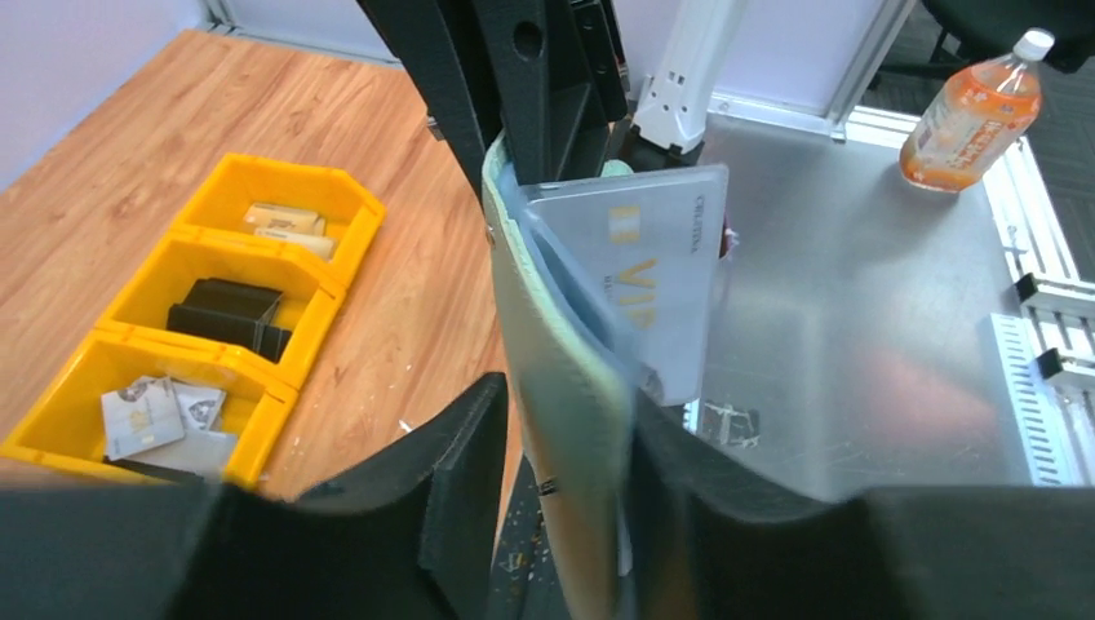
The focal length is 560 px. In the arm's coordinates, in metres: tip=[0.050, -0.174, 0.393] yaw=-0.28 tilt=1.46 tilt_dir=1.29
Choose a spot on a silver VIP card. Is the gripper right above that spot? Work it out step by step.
Silver VIP card: pixel (629, 229)
Going straight down, the gripper lands at: (554, 385)
Gap right in the image ~ 0.016 m
Gap up in the image ~ 0.023 m
Image right, in the arm's axes = (cos(yaw), sin(yaw)) = (cos(-0.28), sin(-0.28)) = (0.961, -0.276)
Image up, in the arm's axes = (-sin(yaw), cos(yaw)) = (0.276, 0.961)
Move = gap right * image right + gap up * image up = 0.016 * (0.961, -0.276) + 0.023 * (0.276, 0.961) = (0.022, 0.018) m
Target = tip + move = (0.050, -0.174) + (0.022, 0.018) = (0.072, -0.156) m
Length of the move = sqrt(0.022**2 + 0.018**2) = 0.028 m
Lined up (within 0.02 m)? 0.028 >= 0.02, so no
